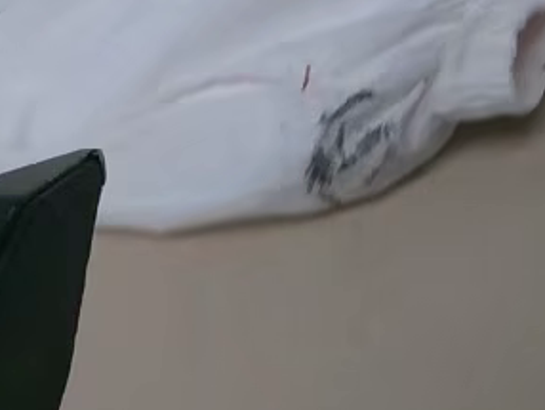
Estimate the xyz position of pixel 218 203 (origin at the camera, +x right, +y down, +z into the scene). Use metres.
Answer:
(-0.017, -0.001, 0.233)

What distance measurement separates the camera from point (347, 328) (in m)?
0.20

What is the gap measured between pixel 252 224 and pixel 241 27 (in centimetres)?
8.0

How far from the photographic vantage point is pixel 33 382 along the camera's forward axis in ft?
0.25

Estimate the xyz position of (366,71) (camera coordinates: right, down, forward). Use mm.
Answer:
(29, -41, 226)

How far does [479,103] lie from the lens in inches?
8.04

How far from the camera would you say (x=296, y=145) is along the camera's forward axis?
22.2 centimetres

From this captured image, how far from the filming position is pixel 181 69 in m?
0.27

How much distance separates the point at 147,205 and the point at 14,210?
17.1cm

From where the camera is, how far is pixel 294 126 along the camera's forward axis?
0.740ft

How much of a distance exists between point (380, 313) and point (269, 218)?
52mm

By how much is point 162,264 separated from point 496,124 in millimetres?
110

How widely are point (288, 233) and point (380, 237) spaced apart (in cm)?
2.9

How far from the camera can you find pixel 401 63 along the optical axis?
223 millimetres

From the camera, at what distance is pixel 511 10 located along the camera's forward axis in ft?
0.70

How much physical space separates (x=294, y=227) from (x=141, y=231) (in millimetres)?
55

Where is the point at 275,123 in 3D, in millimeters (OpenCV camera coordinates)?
(1, -26, 231)

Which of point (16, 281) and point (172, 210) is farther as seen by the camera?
point (172, 210)

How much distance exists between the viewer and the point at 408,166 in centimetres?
21.8
